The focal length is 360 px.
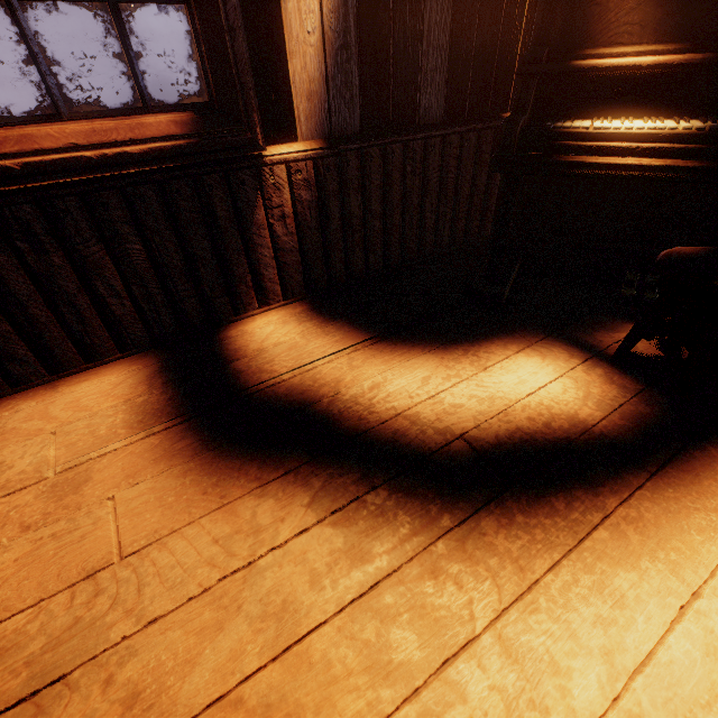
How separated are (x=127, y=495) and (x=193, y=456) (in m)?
0.24

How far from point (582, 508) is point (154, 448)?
1578 millimetres

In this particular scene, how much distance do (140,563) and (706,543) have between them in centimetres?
170

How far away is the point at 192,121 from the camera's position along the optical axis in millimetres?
1549

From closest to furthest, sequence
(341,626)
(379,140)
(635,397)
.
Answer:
1. (341,626)
2. (635,397)
3. (379,140)

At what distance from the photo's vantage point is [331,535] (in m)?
1.14

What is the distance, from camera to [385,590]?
1.01 metres

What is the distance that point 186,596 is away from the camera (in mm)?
1020

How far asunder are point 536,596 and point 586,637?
13 centimetres

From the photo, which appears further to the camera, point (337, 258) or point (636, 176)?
point (337, 258)

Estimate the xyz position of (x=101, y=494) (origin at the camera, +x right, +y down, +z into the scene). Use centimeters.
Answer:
(-92, 49, 129)

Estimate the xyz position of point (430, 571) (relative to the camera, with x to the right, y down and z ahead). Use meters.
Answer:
(0.21, 0.62, 1.04)

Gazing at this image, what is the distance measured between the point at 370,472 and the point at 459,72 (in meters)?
2.35

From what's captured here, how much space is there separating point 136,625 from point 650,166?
248 centimetres

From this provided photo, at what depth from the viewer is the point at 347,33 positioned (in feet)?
5.70

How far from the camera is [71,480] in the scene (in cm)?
134

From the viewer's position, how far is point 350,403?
159 centimetres

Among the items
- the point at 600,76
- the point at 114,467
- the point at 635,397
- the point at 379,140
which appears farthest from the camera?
the point at 379,140

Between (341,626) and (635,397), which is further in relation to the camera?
(635,397)

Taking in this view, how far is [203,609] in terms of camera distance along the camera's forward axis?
3.26 feet

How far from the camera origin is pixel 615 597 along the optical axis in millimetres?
971

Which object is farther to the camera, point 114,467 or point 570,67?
point 570,67

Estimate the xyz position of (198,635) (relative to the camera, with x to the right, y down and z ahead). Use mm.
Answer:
(-425, 729, 947)
